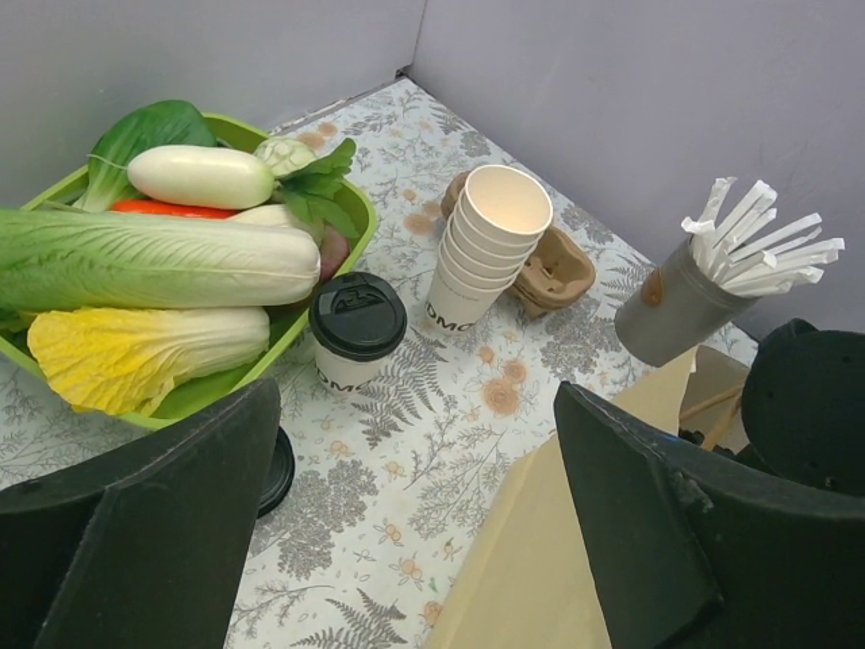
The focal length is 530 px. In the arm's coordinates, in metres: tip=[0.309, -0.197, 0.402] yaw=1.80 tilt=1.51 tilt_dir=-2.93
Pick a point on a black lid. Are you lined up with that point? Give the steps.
Black lid: at (358, 321)
Where the gripper would land, going straight down: (308, 604)
Error right in the image ~ 0.009 m
Error up in the image ~ 0.211 m
Image right, in the arm's axes = (cos(yaw), sin(yaw)) = (cos(1.80), sin(1.80)) = (-0.227, 0.974)
Image up, in the arm's axes = (-sin(yaw), cos(yaw)) = (-0.974, -0.227)
Move = error right * image right + error up * image up = 0.009 * (-0.227, 0.974) + 0.211 * (-0.974, -0.227) = (-0.208, -0.039) m
Target = tip + move = (0.309, -0.197) + (-0.208, -0.039) = (0.101, -0.236) m
Length of the move = sqrt((-0.208)**2 + (-0.039)**2) = 0.212 m
Lined up (within 0.02 m)? 0.212 >= 0.02, so no
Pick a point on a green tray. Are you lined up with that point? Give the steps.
Green tray: at (193, 395)
Where the gripper would land, going straight down: (308, 604)
Error right in the image ~ -0.133 m
Error up in the image ~ 0.176 m
Image right, in the arm's axes = (cos(yaw), sin(yaw)) = (cos(1.80), sin(1.80)) = (-0.227, 0.974)
Image up, in the arm's axes = (-sin(yaw), cos(yaw)) = (-0.974, -0.227)
Move = error right * image right + error up * image up = -0.133 * (-0.227, 0.974) + 0.176 * (-0.974, -0.227) = (-0.141, -0.169) m
Target = tip + move = (0.309, -0.197) + (-0.141, -0.169) = (0.168, -0.366) m
Length of the move = sqrt((-0.141)**2 + (-0.169)**2) = 0.220 m
Lined up (within 0.02 m)? 0.220 >= 0.02, so no
